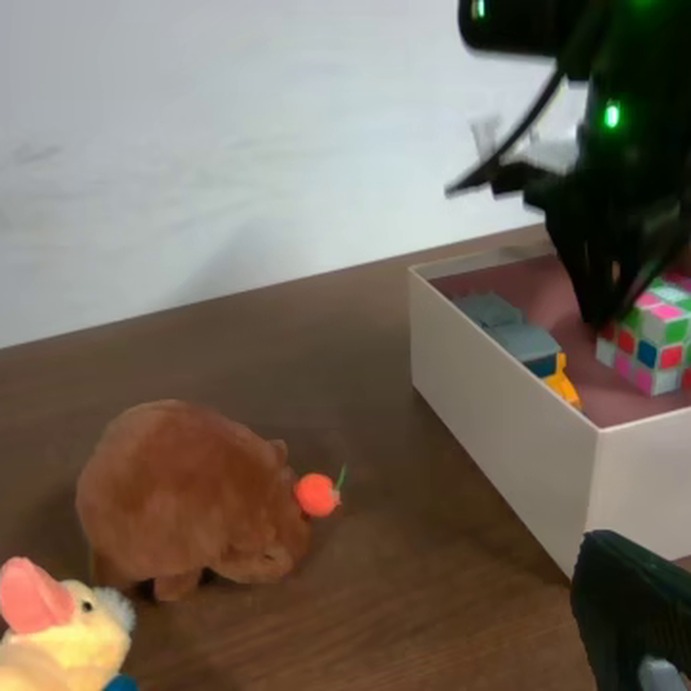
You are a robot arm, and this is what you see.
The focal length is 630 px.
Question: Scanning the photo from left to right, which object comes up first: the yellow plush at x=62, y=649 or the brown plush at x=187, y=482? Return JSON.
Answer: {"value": "the yellow plush"}

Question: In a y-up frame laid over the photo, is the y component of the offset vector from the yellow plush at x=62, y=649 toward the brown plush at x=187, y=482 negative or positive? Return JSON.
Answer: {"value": "positive"}

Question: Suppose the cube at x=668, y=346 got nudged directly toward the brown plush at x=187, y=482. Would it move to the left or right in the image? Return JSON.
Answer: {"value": "left"}

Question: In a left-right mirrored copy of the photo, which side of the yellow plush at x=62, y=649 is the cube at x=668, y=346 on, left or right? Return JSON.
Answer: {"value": "left"}

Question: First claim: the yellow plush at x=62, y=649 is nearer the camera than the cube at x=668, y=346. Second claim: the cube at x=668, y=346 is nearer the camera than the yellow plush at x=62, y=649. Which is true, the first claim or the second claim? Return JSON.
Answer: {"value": "the first claim"}

